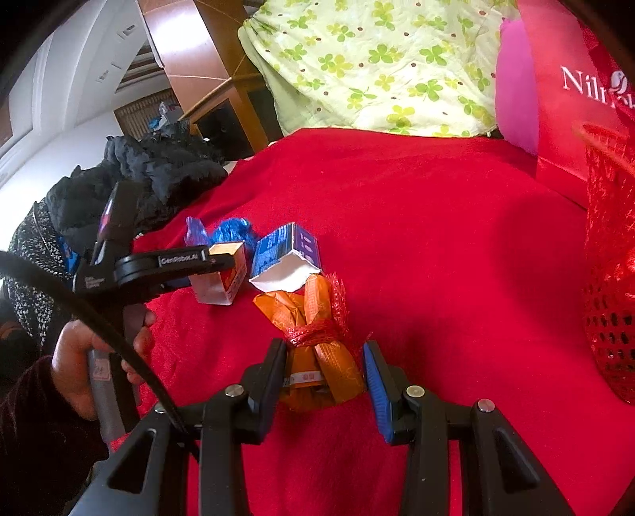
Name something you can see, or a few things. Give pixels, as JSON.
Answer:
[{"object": "red paper bag", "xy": [575, 99]}, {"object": "red mesh basket", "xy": [611, 278]}]

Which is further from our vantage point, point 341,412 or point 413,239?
point 413,239

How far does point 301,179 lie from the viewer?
1.781ft

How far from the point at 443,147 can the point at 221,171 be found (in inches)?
26.98

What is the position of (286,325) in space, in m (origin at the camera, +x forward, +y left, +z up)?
(0.124, 0.018, -0.024)

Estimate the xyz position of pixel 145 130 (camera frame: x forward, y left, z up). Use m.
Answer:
(2.807, 3.084, 2.599)

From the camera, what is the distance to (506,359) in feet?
0.41

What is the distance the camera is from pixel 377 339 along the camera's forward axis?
7.04 inches

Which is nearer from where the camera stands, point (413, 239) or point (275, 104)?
point (413, 239)

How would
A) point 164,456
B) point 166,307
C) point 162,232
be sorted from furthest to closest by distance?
point 162,232
point 166,307
point 164,456

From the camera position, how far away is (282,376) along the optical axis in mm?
104

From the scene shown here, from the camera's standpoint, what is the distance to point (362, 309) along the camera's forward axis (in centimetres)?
20.5

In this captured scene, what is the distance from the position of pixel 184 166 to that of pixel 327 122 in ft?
1.92

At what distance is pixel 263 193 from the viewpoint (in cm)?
57.9

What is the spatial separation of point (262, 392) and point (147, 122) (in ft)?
16.17

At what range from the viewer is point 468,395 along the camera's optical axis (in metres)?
0.12

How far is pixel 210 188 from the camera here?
693 mm

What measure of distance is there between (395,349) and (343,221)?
20.9cm
